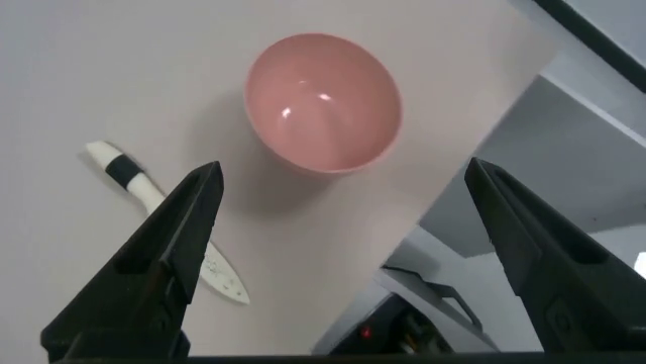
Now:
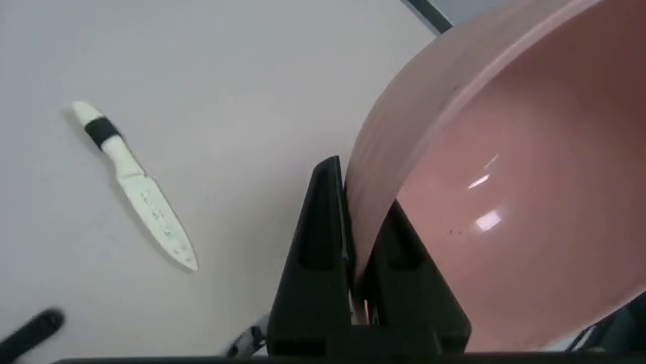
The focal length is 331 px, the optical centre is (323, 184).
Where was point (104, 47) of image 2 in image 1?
[102, 66]
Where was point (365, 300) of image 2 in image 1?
on the gripper
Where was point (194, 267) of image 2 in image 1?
[246, 300]
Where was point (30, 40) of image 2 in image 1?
[27, 78]
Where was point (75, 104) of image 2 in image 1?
[89, 146]
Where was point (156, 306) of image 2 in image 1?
[218, 346]
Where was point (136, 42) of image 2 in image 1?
[134, 53]
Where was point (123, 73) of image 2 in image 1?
[129, 94]
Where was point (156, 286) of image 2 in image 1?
[214, 326]
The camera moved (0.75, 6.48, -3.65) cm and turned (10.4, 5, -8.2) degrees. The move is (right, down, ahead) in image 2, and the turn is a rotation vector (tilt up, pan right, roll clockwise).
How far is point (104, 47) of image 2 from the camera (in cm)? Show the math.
Match in image 1: (102, 66)
Lens distortion: small
Corrected for the turn = (102, 66) rotated by (-10.4, -5, 8.2) degrees = (87, 93)
Parallax in y = 93 - 47 = 46 px
Pixels from centre = 93 - 184 = -91 px
Depth = (focal length * move down - pixels from centre * move ahead) / parallax = (331 * 6.48 - (-91) * (-3.65)) / 46 = (2144.88 - 332.15) / 46 = 1812.73 / 46 = 39.4 cm
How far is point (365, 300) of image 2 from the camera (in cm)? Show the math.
Match in image 1: it moves with the camera, so can't triangulate
Depth ~ 8.0 cm
